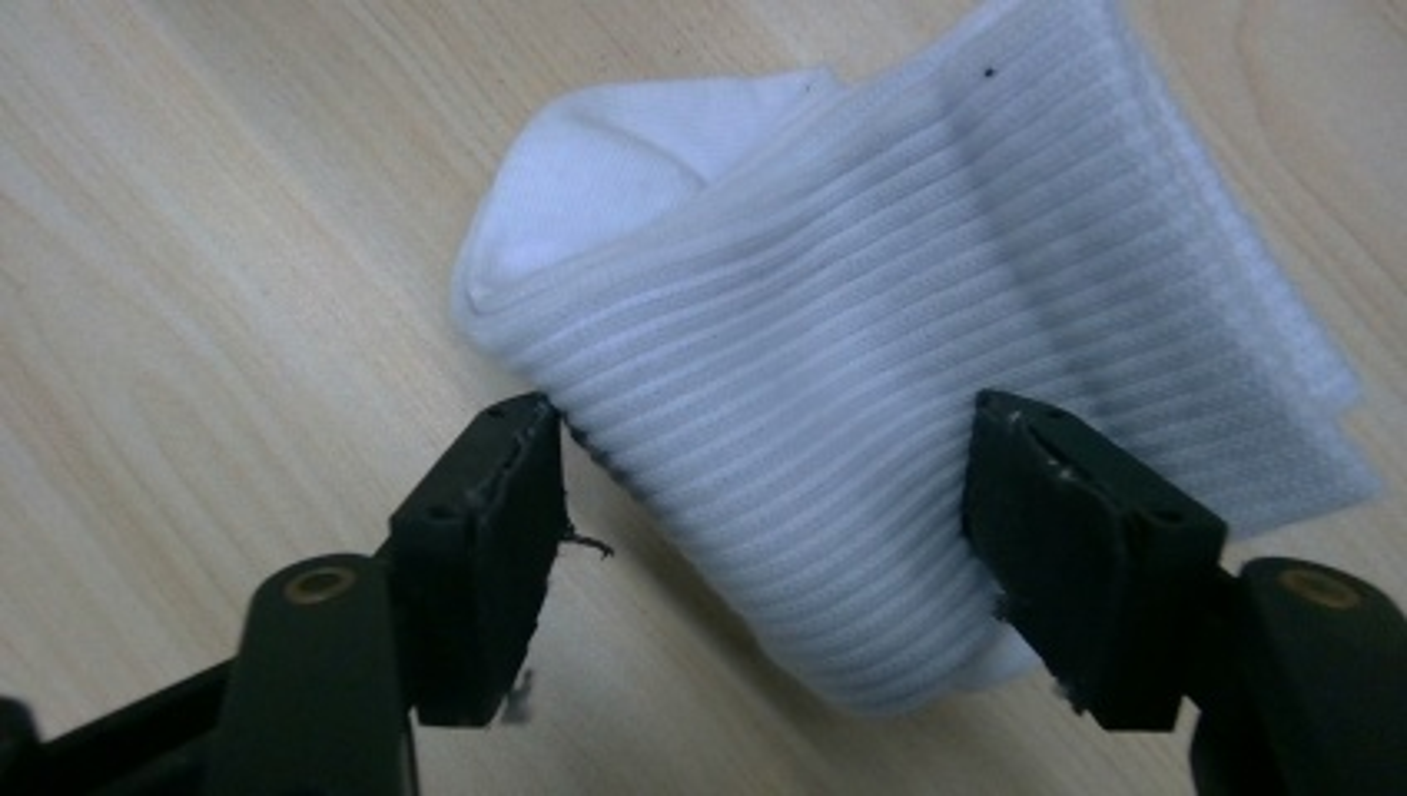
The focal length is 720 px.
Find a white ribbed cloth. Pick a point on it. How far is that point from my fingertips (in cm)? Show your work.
Where the fingertips would meet: pixel (759, 439), depth ≈ 11.2 cm
White ribbed cloth: pixel (778, 257), depth ≈ 9.6 cm
Ahead = object depth − fingertip depth = 9.6 − 11.2 = -1.6 cm
Right of the fingertips ≈ 0.1 cm
Down from the fingertips ≈ -2.5 cm
Total distance = √(ahead² + right² + down²) = √((-1.6)² + 0.1² + (-2.5)²) = 3.0 cm
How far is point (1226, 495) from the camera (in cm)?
8.5
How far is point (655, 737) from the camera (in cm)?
12.2
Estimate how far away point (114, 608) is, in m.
0.127
